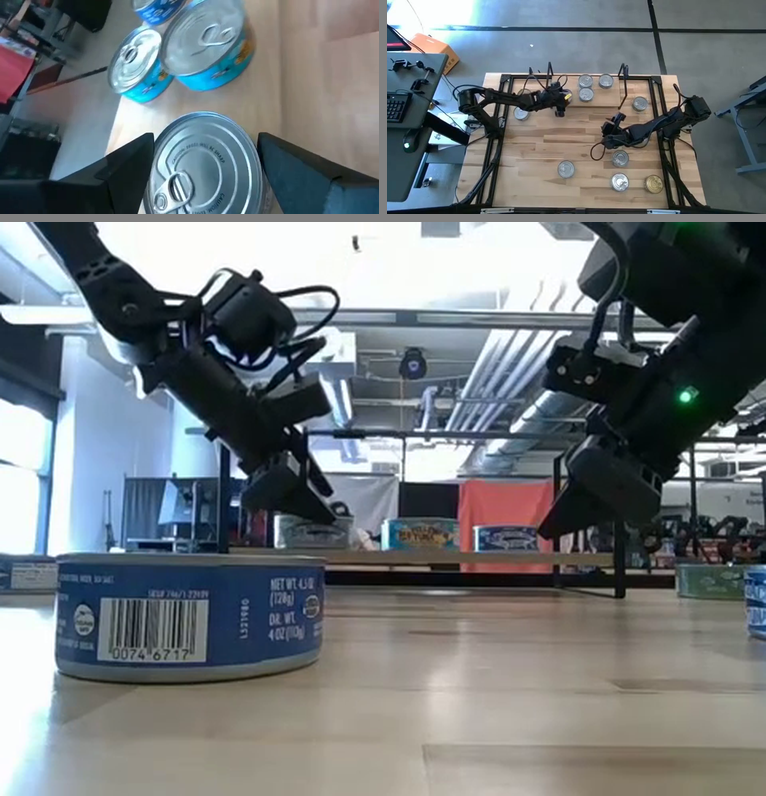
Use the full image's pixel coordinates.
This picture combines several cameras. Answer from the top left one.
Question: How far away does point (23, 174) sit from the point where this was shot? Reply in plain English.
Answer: The distance between the lens and point (23, 174) is 1.92 metres.

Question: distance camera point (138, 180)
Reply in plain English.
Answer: From where the picture was taken, point (138, 180) is about 0.08 metres away.

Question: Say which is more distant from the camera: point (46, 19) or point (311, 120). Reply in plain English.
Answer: Depth comparison of point (46, 19) and point (311, 120): the farther is point (46, 19).

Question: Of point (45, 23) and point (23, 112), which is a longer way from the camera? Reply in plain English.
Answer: Measured from the camera, the farther of point (45, 23) and point (23, 112) is point (23, 112).

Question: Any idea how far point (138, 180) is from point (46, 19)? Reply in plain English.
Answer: As the crow flies, point (138, 180) to point (46, 19) is 3.50 metres.

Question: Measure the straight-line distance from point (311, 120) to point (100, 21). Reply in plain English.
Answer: Point (311, 120) and point (100, 21) are 3.32 metres apart.

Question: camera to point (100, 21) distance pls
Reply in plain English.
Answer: The camera's distance to point (100, 21) comes out to 2.84 metres.

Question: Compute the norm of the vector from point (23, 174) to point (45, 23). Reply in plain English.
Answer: distance from point (23, 174) to point (45, 23) is roughly 1.99 metres

